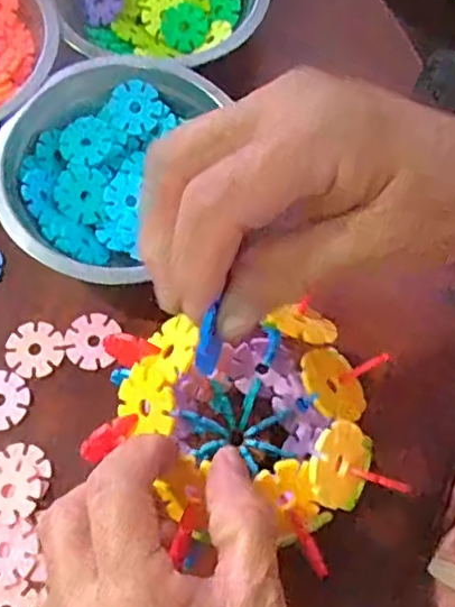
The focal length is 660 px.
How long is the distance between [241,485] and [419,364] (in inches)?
7.77

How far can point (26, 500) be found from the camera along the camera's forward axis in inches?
12.97

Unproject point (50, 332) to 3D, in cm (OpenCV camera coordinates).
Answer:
(-9.9, 1.6, 36.8)

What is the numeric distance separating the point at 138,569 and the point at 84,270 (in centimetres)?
18.5

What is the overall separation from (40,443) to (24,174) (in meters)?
0.15

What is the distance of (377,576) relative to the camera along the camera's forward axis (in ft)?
1.20

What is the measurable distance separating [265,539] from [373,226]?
106 millimetres

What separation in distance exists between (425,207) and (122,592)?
0.460 ft

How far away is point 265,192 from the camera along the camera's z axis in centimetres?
17.6

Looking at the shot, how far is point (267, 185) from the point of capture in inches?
6.91

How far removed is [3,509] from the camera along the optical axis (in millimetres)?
326

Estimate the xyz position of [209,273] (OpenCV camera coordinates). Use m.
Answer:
(-0.005, -0.009, 0.186)

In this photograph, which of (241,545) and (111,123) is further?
(111,123)

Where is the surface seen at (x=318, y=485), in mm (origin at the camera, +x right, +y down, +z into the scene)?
(33, 66, 246)

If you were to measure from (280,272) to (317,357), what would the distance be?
0.270ft

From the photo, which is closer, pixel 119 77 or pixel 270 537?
pixel 270 537

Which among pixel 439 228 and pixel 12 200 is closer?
pixel 439 228

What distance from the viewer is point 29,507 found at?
32.9 centimetres

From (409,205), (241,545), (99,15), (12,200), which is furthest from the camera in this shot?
(99,15)

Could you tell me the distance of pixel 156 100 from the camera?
1.308ft

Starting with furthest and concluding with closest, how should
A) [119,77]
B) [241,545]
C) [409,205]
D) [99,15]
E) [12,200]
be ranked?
[99,15], [119,77], [12,200], [241,545], [409,205]

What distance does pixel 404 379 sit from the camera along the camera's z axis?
1.271 feet

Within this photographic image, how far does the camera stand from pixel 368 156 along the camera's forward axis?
182 mm
